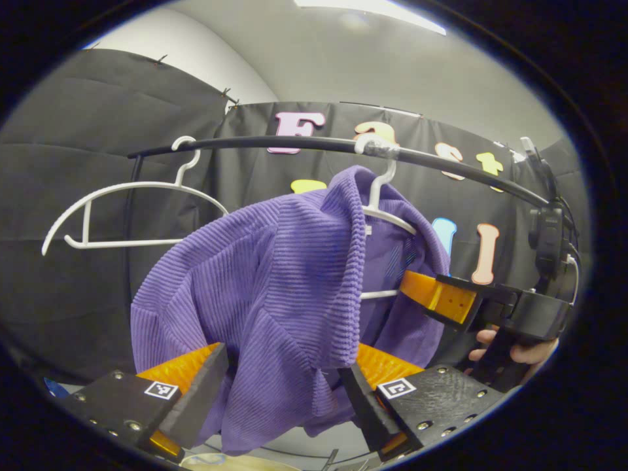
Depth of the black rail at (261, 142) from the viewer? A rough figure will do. 10 inches
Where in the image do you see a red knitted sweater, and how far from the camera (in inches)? I can't spot any red knitted sweater.
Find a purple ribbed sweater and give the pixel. (275, 281)
